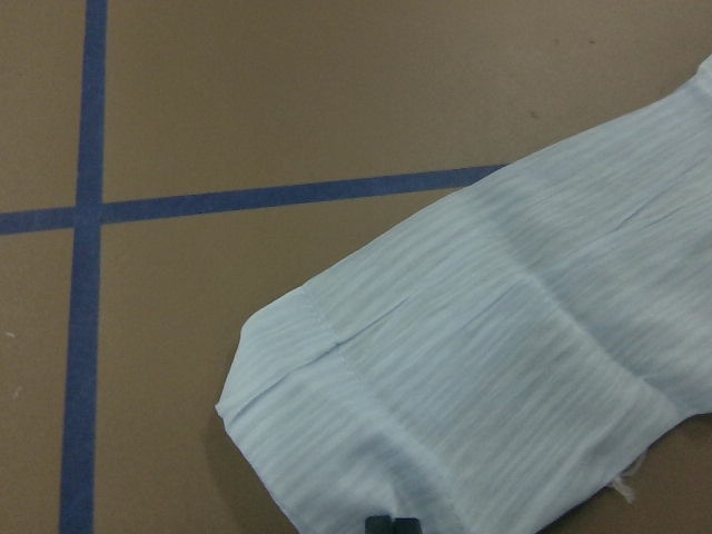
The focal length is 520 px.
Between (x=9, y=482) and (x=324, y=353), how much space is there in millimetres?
107

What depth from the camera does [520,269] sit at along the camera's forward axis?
0.690 feet

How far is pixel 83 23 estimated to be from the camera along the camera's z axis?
0.251m

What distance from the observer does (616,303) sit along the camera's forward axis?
207 mm

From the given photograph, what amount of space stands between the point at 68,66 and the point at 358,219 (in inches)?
6.06

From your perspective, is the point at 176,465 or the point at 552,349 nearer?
the point at 176,465

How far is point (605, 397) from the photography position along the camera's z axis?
189mm

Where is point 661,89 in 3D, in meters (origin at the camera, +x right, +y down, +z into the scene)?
(0.162, -0.096, 0.274)

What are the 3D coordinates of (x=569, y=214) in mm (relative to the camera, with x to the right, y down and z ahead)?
(93, -24, 225)

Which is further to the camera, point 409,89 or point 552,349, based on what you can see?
point 409,89

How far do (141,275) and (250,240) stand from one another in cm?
4.3

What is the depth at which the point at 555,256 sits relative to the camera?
215 mm

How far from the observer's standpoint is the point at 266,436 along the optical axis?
171 millimetres

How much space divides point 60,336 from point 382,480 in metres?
0.123

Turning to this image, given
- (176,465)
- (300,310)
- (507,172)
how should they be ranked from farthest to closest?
(507,172)
(300,310)
(176,465)

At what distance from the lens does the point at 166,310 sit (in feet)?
0.629

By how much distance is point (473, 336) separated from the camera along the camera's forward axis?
7.69 inches

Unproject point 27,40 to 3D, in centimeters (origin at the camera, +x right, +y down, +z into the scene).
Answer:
(-15.5, -10.8, 24.3)

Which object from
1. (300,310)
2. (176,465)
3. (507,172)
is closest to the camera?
(176,465)

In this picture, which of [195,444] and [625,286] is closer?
[195,444]

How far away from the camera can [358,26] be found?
10.68 inches

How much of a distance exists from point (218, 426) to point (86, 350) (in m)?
0.054

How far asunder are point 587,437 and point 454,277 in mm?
75
